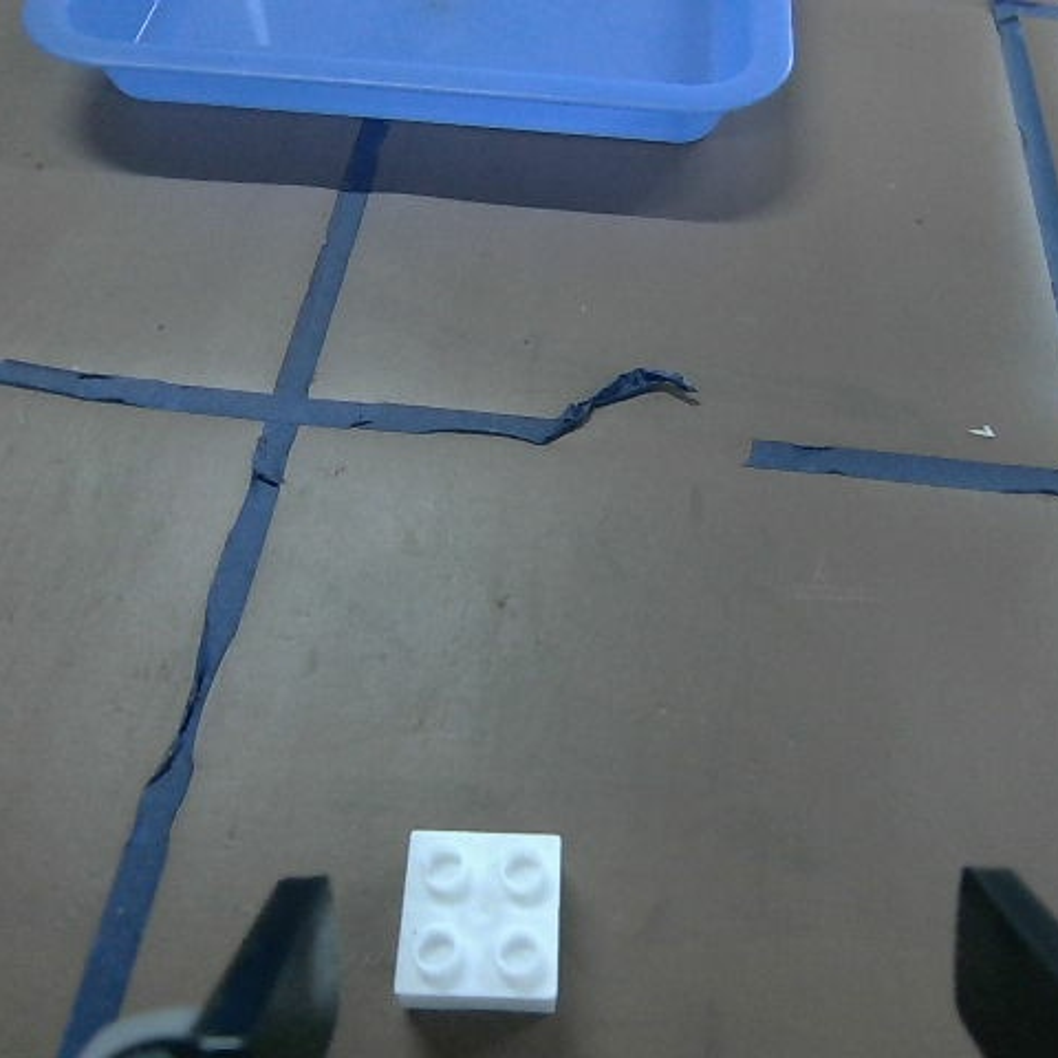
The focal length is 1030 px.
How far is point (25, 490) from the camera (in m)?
0.282
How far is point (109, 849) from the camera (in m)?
0.231
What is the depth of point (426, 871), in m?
0.209
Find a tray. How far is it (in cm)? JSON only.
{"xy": [366, 42], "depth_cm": 39.2}
